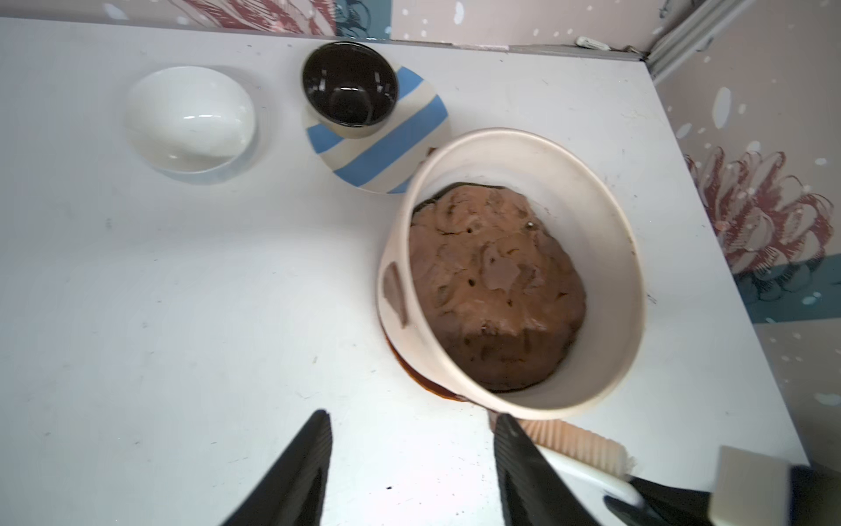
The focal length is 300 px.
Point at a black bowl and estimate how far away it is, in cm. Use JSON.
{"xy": [348, 75], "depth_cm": 37.6}
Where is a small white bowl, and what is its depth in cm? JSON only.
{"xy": [191, 123], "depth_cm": 33.5}
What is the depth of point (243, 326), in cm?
31.4
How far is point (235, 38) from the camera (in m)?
0.403
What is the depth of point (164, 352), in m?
0.292
